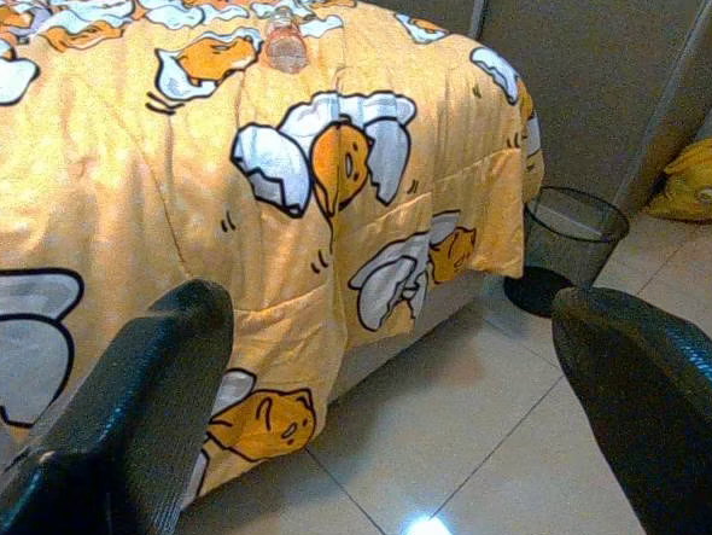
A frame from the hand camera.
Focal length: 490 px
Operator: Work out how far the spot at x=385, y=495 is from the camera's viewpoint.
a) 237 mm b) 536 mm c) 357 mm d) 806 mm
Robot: d
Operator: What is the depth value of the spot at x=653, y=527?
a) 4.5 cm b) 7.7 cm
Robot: b
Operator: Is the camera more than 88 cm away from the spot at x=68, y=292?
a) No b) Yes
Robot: a
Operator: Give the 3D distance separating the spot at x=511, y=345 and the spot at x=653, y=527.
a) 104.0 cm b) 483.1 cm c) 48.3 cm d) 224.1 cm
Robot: a
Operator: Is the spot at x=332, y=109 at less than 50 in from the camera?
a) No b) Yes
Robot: b
